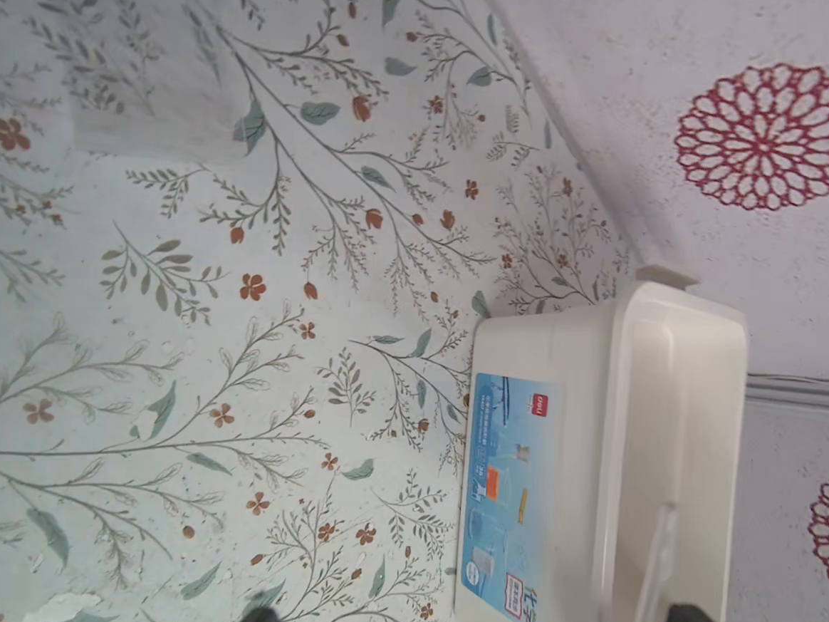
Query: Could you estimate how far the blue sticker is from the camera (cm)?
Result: Relative to the camera, the blue sticker sits at a depth of 39.4 centimetres.
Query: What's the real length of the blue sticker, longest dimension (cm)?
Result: The real-world length of the blue sticker comes to approximately 18.0 centimetres.
